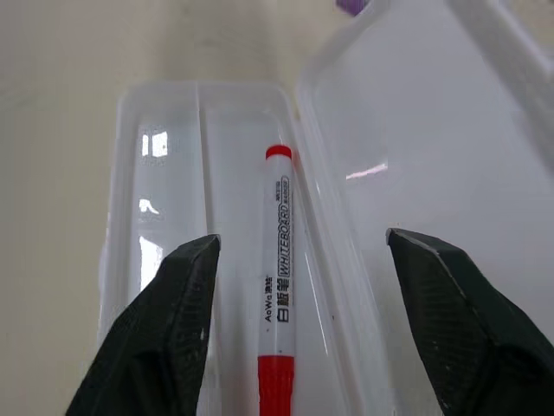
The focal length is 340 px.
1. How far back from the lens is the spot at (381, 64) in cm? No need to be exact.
roughly 15 cm
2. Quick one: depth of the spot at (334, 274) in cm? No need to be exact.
roughly 15 cm
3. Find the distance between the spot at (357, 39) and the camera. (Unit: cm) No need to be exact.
roughly 17 cm
